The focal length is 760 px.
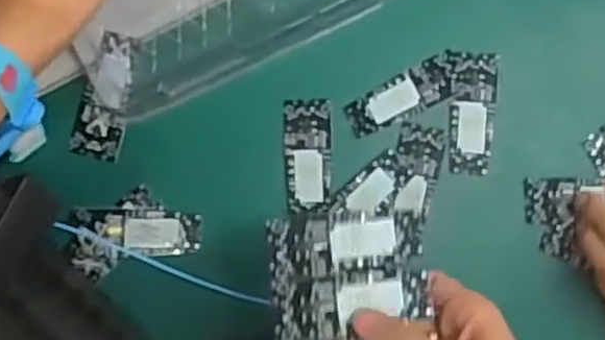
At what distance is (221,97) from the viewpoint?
45.9 cm

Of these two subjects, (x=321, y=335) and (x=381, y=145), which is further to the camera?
(x=381, y=145)

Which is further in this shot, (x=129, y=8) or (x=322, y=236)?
(x=129, y=8)

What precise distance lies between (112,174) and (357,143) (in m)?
0.147

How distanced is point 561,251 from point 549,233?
0.014 m

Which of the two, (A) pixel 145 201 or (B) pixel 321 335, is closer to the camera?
(B) pixel 321 335

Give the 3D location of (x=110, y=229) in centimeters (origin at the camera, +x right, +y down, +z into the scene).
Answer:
(-11.3, 3.5, 46.0)

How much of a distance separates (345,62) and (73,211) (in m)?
0.184

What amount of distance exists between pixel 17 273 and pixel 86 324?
0.049 metres

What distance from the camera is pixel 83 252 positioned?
45.9 cm

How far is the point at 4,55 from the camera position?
35.0cm

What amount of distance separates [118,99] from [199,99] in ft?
0.156

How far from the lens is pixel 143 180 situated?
46.1 cm

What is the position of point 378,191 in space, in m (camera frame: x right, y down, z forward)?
(0.046, 0.013, 0.455)

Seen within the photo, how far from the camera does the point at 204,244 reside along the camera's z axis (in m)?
0.459

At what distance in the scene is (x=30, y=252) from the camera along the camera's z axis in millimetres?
456

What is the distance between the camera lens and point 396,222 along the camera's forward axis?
36.2cm

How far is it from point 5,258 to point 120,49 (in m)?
0.137

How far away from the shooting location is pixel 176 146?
460 millimetres

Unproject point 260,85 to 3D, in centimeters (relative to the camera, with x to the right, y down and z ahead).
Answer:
(-2.5, -5.2, 46.1)

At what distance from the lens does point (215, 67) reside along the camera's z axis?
1.497 ft
